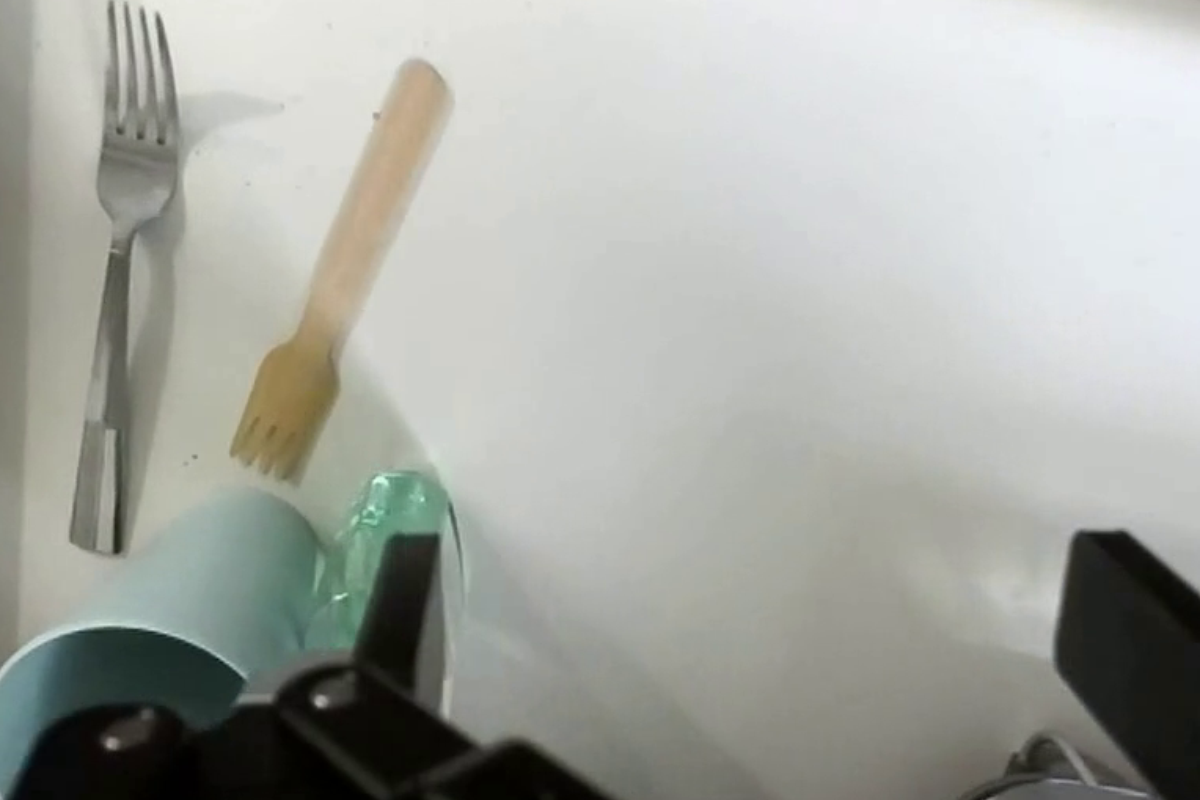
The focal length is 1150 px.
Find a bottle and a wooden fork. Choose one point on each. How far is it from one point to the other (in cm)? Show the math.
Bottle: pixel (395, 505), depth ≈ 41.3 cm
Wooden fork: pixel (349, 258), depth ≈ 40.5 cm
Offset across the image ≈ 8.9 cm
Depth offset = 41.3 − 40.5 = 0.8 cm
Distance = √(offset across the image² + depth offset²) = √(8.9² + 0.8²) = 8.9 cm
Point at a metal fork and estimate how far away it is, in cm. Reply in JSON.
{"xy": [131, 200], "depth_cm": 39.3}
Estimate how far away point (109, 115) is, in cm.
38.4
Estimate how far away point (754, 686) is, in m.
0.47
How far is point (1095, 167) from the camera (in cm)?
38.9
